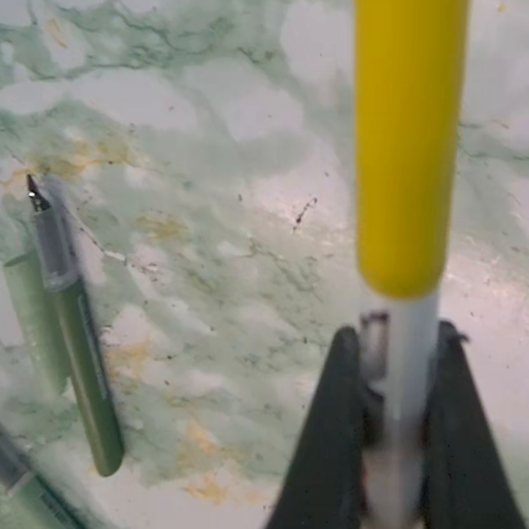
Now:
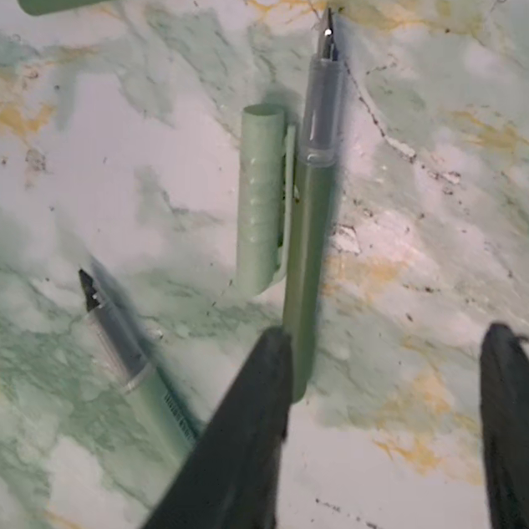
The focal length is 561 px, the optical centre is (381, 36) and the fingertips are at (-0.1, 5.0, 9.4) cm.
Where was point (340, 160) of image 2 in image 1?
[84, 278]
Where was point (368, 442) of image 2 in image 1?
[178, 490]
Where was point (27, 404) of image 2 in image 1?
out of view
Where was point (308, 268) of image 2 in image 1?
[82, 366]
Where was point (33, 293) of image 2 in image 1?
out of view
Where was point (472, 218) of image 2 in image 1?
[174, 293]
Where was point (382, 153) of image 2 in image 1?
[106, 264]
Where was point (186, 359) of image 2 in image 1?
[51, 461]
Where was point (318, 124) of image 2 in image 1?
[49, 258]
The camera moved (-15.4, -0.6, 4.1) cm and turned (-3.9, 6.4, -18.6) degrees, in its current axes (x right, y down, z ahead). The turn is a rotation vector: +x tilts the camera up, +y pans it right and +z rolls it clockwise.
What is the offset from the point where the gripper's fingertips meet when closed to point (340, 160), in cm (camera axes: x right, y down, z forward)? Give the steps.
Same point in image 1: (84, 278)
Lens distortion: small
Corrected for the turn = (84, 278) rotated by (3.9, -6.4, 18.6) degrees = (-54, 129)
Disparity in x = -54 - 340 = -394 px
Pixels from centre = -54 - 381 = -435 px
Depth = (focal length × move right - pixels from centre × move ahead) / disparity = (561 × (-15.4) - (-435) × 4.1) / (-394) = (-8639.4 - (-1783.5)) / (-394) = -6855.9 / (-394) = 17.4 cm
Right of the camera ≈ -1.3 cm
Down from the camera ≈ 3.6 cm
Offset = (right, down, depth) - fingertips = (-1.3, 3.6, 17.4) - (-0.1, 5.0, 9.4) = (-1.2, -1.4, 8.0) cm
Between the fingers? no
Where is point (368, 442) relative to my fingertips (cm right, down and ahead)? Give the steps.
Same point in image 1: (178, 490)
Lens distortion: small
Corrected for the turn = (178, 490) rotated by (3.9, -6.4, 18.6) degrees = (-17, 358)
Disparity in x = -17 - 368 = -385 px
Pixels from centre = -17 - 381 = -398 px
Depth = (focal length × move right - pixels from centre × move ahead) / disparity = (561 × (-15.4) - (-398) × 4.1) / (-385) = (-8639.4 - (-1631.8)) / (-385) = -7007.6 / (-385) = 18.2 cm
Right of the camera ≈ -0.5 cm
Down from the camera ≈ 12.4 cm
Offset = (right, down, depth) - fingertips = (-0.5, 12.4, 18.2) - (-0.1, 5.0, 9.4) = (-0.4, 7.4, 8.8) cm
Between the fingers? no
